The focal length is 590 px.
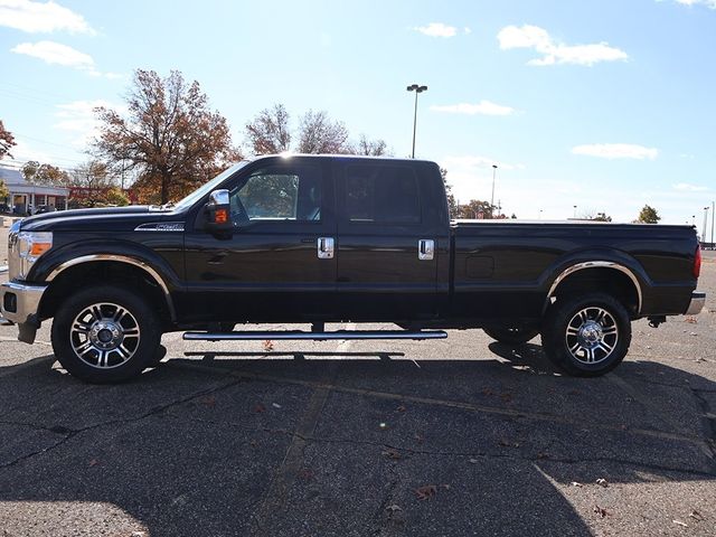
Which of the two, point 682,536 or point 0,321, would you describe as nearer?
point 682,536

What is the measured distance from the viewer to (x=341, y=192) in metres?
5.61

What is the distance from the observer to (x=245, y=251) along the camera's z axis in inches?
213

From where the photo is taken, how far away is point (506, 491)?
3.47 m

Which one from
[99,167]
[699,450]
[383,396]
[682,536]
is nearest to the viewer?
[682,536]

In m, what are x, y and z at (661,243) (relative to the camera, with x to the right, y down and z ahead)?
(3.10, -0.26, 6.01)

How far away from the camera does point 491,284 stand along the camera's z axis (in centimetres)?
579

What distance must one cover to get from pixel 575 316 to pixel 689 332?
13.7 feet

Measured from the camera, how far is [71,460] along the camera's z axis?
3.69 metres

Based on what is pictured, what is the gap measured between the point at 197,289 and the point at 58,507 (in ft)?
8.23

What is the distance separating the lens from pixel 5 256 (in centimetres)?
1525

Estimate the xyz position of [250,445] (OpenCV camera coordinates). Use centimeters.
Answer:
(-73, 121, 401)

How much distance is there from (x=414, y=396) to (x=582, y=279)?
229 cm

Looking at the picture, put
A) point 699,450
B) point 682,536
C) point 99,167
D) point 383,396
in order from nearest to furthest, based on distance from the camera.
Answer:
point 682,536 → point 699,450 → point 383,396 → point 99,167

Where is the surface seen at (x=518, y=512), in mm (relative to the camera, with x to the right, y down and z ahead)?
(878, 1337, 3225)

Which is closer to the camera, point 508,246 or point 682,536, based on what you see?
point 682,536

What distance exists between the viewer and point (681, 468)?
12.9 feet

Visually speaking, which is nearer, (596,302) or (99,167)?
(596,302)

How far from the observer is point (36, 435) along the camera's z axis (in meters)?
4.05

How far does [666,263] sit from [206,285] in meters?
4.59

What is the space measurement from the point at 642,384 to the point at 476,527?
3.61m

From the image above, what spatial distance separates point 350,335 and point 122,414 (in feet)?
6.88

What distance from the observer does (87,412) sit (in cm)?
454
